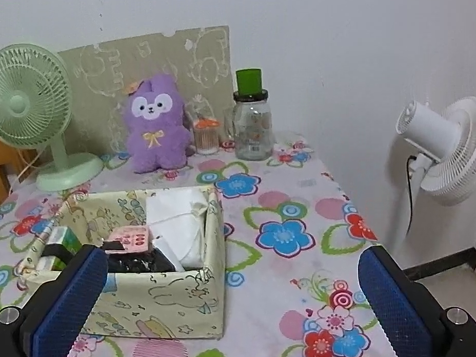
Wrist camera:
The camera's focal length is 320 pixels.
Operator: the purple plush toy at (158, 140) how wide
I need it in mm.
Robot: 126 millimeters.
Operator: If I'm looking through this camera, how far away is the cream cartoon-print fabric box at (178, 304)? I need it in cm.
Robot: 26 centimeters.
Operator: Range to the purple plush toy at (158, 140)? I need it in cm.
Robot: 66 centimeters.
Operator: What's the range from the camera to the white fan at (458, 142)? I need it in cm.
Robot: 63 centimeters.
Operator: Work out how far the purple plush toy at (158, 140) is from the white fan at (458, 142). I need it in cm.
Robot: 71 centimeters.
